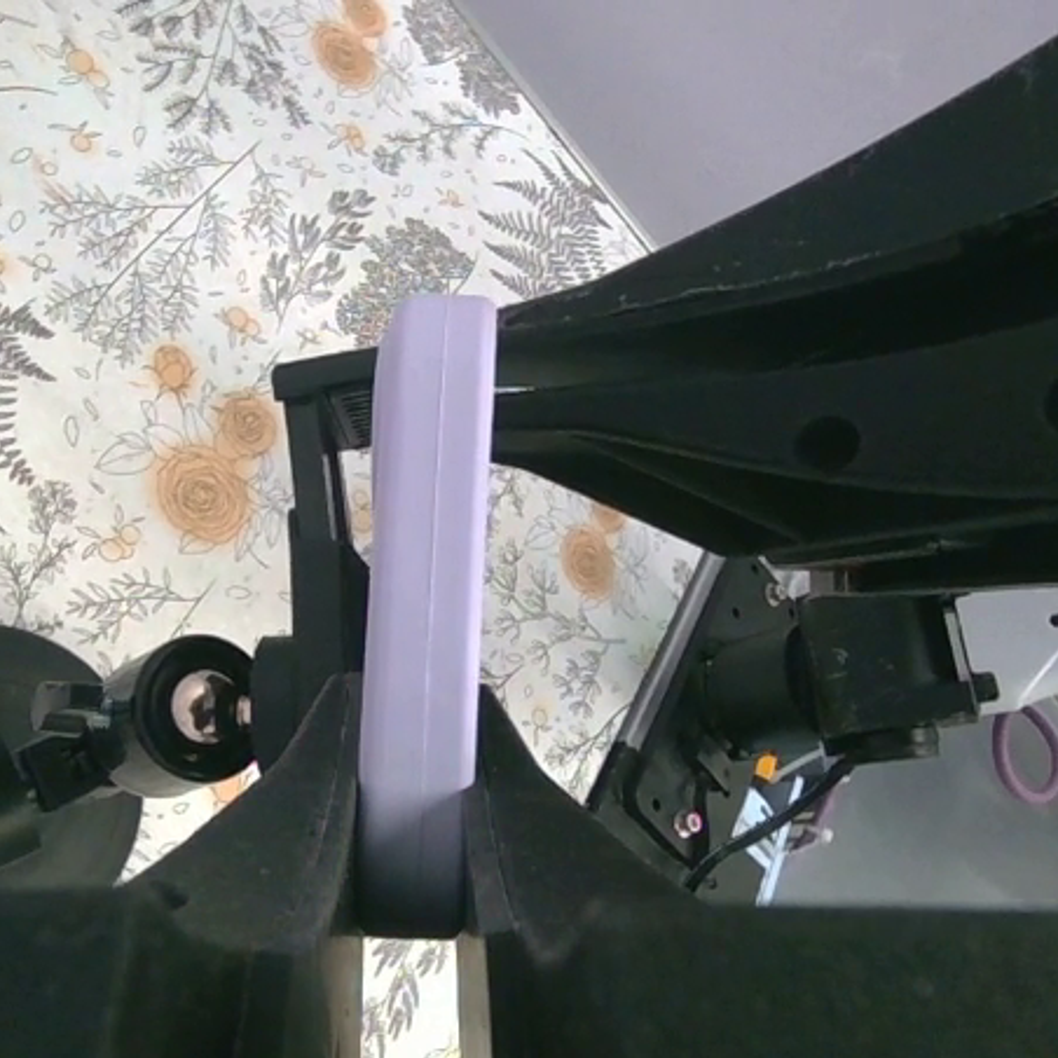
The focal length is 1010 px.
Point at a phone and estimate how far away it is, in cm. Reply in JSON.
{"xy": [427, 586], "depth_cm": 10.5}
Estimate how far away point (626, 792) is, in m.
0.51
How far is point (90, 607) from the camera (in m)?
0.38
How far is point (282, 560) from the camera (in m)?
0.43
